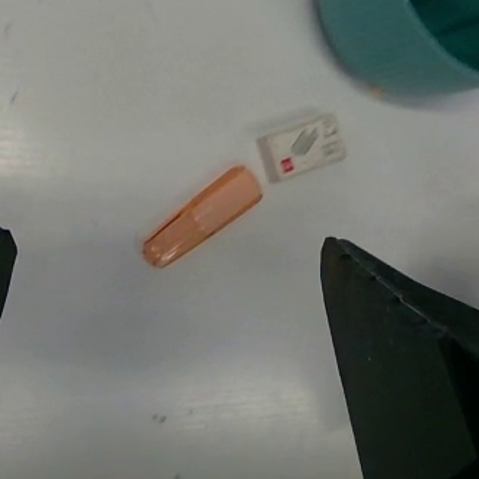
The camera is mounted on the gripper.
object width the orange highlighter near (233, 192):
24 mm
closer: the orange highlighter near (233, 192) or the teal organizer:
the teal organizer
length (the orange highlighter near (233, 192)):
85 mm
